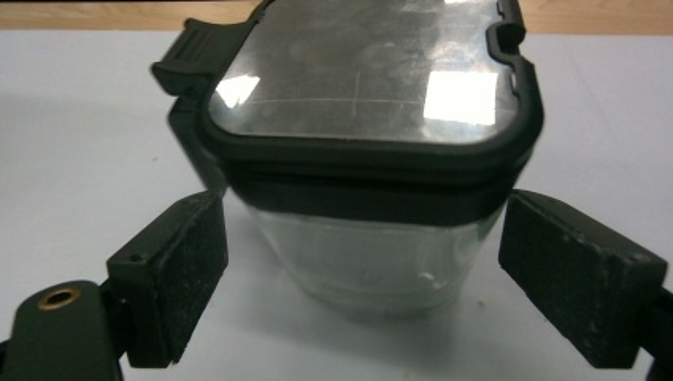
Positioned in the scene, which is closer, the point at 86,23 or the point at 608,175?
the point at 608,175

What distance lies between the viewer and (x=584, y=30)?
21.1 centimetres

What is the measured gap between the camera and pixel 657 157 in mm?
152

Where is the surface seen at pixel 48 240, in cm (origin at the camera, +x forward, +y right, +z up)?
(17.2, -14.4, -2.5)

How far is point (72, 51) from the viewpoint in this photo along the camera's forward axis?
0.28 m

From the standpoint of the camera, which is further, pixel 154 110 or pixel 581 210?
pixel 154 110

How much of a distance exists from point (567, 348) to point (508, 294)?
24mm

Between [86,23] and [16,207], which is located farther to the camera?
[86,23]

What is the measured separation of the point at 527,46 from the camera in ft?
0.69

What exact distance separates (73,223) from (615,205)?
254 millimetres

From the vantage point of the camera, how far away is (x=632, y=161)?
6.03 inches

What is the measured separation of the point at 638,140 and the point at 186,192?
220 millimetres

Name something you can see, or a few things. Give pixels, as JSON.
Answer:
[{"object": "container", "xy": [365, 96]}]

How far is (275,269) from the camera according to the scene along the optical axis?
147mm

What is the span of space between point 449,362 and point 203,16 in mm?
327

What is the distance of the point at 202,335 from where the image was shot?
0.14m

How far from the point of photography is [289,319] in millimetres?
134

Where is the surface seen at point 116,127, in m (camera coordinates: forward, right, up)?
(0.216, -0.138, 0.039)
